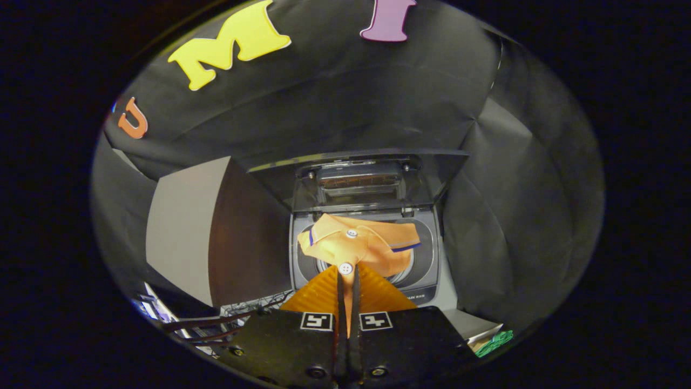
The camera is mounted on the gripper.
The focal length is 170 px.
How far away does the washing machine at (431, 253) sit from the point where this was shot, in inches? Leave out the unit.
14.6
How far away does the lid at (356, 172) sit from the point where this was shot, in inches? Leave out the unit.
10.0
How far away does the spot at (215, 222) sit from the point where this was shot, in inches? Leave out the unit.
8.3
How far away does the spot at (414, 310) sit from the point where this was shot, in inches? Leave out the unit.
2.5
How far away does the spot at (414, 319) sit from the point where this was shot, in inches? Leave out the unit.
2.3
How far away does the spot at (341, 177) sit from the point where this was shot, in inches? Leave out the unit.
10.1
